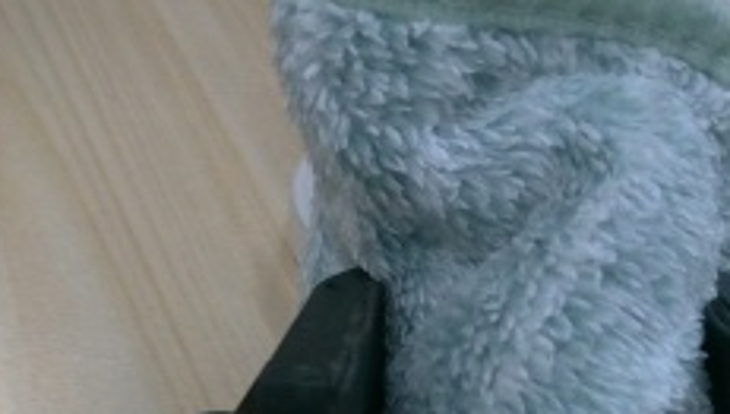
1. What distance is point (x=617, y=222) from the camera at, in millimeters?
The camera is 82 mm from point (x=617, y=222).
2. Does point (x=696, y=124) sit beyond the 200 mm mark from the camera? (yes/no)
No
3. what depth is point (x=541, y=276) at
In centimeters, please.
Estimated at 8.1 cm.
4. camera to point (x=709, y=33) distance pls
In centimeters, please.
9.2 cm or so.
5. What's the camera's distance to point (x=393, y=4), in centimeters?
The camera is 9.3 cm from point (x=393, y=4).
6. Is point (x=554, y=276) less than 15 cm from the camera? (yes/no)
Yes
